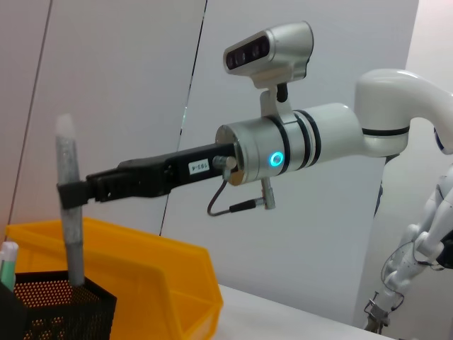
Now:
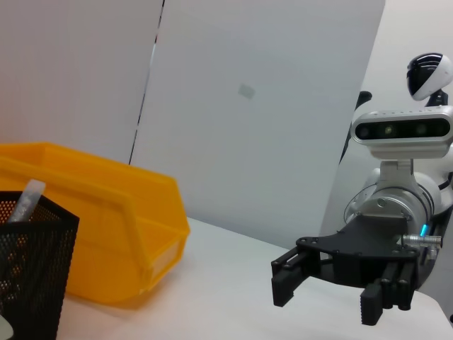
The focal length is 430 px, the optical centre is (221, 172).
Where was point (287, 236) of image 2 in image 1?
[324, 304]
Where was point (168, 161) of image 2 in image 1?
[198, 228]
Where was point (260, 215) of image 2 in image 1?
[293, 282]
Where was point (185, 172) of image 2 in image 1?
[216, 239]
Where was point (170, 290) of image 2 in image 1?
out of view
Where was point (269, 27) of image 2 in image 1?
[291, 97]
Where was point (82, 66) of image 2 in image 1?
[116, 143]
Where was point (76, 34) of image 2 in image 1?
[111, 115]
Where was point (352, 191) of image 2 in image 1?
[388, 250]
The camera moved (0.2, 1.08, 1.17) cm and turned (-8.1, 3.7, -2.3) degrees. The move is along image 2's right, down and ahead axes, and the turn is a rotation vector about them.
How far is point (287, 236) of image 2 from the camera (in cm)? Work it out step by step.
Match in image 1: (324, 304)
Lens distortion: small
With the camera's turn undone = (324, 304) rotated by (8.1, -3.7, 2.3) degrees = (288, 242)
Shift in y = 242 − 236 = 6 px, too small to triangulate
Depth by eye ≈ 84.6 cm
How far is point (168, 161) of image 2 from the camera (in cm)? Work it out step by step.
Match in image 1: (198, 228)
Lens distortion: small
With the camera's turn undone = (198, 228) rotated by (8.1, -3.7, 2.3) degrees = (169, 166)
Shift in y = 166 − 161 = 5 px, too small to triangulate
Depth by eye ≈ 86.2 cm
